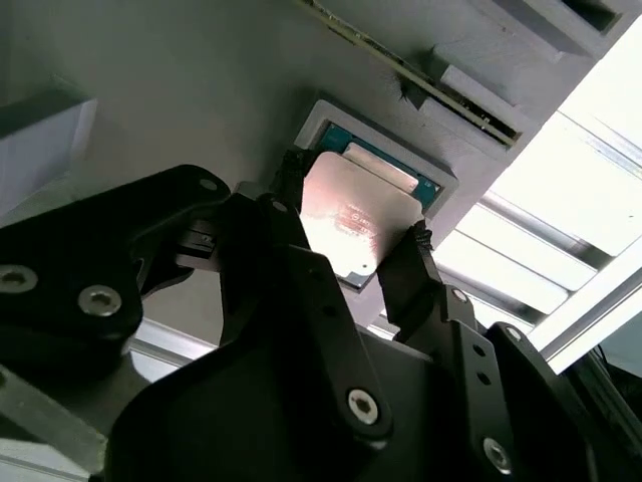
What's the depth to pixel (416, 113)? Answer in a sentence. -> The camera is 13.9 centimeters from pixel (416, 113).
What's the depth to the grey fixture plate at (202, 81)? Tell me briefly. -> Looks like 13.5 centimeters.
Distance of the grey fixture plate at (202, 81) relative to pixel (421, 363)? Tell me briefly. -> 11.3 centimeters
